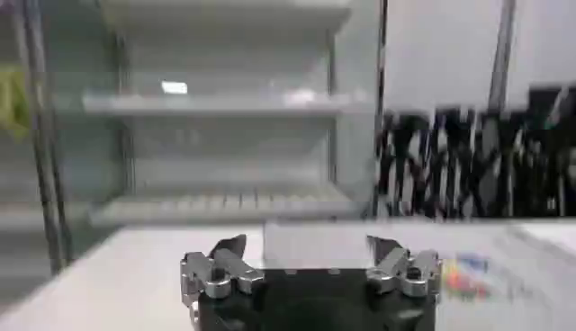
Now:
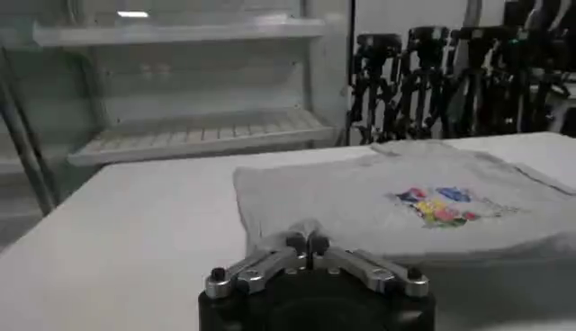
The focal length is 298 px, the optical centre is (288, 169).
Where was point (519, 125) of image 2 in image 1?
[563, 209]
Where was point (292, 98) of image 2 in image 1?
[317, 171]
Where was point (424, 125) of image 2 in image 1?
[455, 203]
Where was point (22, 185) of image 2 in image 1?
[38, 242]
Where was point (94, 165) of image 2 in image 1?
[113, 226]
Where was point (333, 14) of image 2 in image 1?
[360, 92]
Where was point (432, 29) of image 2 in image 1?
[458, 110]
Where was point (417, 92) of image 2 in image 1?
[446, 169]
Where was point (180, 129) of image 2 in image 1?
[202, 195]
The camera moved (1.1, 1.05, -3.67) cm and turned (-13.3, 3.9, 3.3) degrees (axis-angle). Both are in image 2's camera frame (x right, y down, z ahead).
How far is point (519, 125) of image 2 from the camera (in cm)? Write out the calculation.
Match in image 1: (563, 209)
Lens distortion: small
Corrected for the turn = (563, 209) rotated by (13.3, -3.9, -3.3) degrees = (528, 125)
Shift in x = 528 - 519 = 9 px, too small to triangulate
Depth by eye ≈ 142.3 cm
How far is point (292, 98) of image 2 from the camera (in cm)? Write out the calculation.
Match in image 1: (317, 171)
Lens distortion: small
Corrected for the turn = (317, 171) rotated by (13.3, -3.9, -3.3) degrees = (295, 100)
Shift in x = 295 - 292 = 3 px, too small to triangulate
Depth by eye ≈ 143.8 cm
